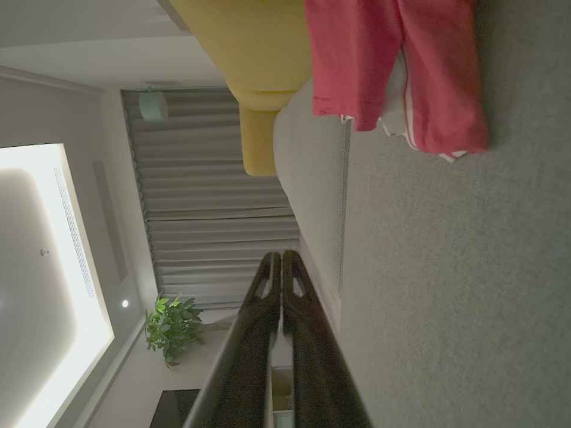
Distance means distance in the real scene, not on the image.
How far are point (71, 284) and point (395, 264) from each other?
350.8 centimetres

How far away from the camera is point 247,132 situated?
277.2 centimetres

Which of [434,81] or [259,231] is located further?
[259,231]

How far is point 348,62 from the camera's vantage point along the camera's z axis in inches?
8.29

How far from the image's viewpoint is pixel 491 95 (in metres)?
0.143

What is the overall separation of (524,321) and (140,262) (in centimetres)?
431.5

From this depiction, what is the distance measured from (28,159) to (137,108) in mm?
1383

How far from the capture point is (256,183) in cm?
378.6

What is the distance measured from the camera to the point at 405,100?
7.23 inches

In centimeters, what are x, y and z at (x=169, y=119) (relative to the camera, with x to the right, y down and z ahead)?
(-136.7, -110.9, 352.4)

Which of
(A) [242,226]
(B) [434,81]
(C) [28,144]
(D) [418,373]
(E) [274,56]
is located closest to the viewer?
(B) [434,81]

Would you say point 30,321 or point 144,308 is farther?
point 144,308

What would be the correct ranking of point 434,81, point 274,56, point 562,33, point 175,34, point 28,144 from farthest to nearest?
point 28,144 → point 175,34 → point 274,56 → point 434,81 → point 562,33

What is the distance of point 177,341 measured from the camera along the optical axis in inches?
126.97

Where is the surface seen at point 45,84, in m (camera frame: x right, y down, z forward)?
(-1.983, -1.077, 2.406)

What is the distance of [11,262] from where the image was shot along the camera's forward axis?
2211 mm

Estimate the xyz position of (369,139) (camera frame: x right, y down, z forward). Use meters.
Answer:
(0.084, -0.073, 0.301)

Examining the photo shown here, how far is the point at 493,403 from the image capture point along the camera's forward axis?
0.140m

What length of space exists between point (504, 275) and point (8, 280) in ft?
10.153

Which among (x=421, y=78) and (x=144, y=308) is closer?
(x=421, y=78)

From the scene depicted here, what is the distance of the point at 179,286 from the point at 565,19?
14.488 ft

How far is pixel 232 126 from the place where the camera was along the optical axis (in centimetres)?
359.6

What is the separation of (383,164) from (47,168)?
10.648 ft
